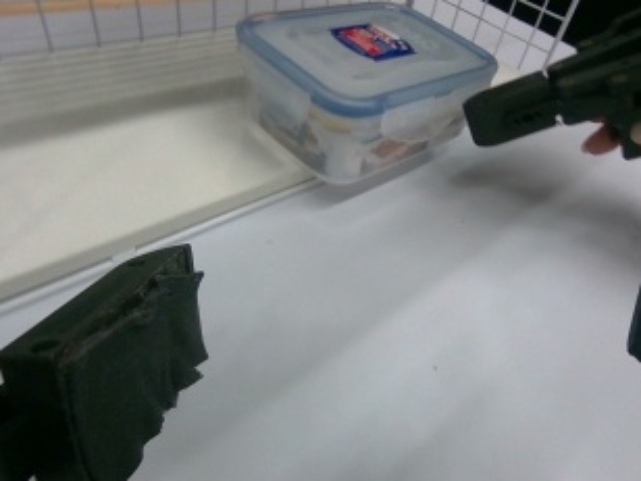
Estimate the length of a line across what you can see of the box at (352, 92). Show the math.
Actual size ~ 12.8 cm
Opposite edges: (249, 104), (491, 77)
Size in the image = sqrt((491 - 249)**2 + (104 - 77)**2) = 244 px
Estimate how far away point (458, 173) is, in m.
0.285
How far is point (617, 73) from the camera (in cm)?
18.4
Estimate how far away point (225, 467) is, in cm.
14.3
